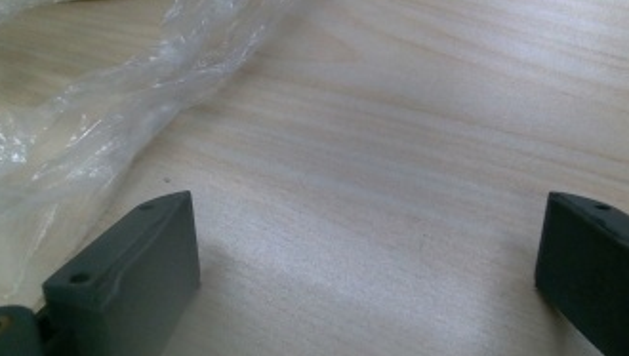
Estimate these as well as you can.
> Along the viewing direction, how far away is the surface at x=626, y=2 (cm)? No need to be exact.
17 cm
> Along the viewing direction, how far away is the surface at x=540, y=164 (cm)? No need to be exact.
13 cm
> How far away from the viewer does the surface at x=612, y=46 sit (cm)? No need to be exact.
16 cm
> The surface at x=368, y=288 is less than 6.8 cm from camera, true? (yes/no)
no
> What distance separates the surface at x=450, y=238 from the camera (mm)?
125 mm
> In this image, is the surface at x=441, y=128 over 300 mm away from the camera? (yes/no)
no
